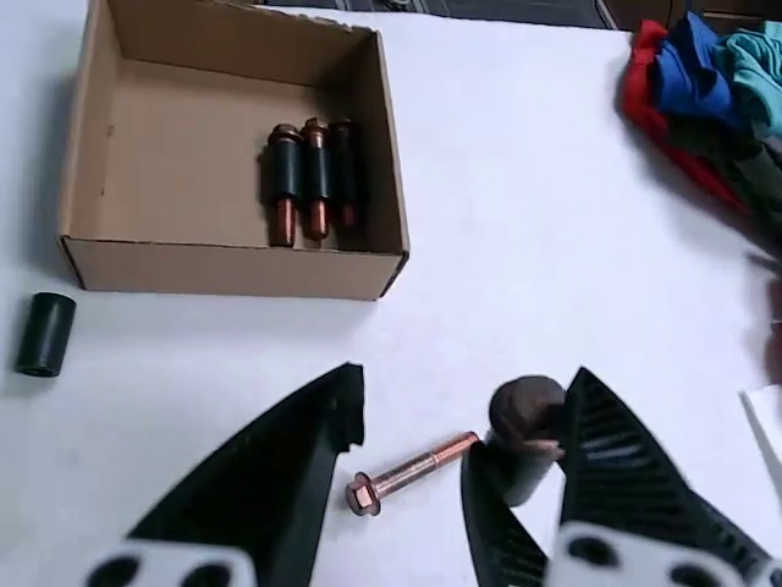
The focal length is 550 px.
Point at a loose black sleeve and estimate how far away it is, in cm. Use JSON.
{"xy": [45, 334], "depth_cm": 24.0}
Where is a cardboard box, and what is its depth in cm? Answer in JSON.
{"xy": [232, 267], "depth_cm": 26.0}
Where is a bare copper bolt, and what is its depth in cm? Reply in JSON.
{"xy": [411, 472], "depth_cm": 26.8}
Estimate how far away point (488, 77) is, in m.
0.417
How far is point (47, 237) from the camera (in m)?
0.274
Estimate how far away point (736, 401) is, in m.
0.353
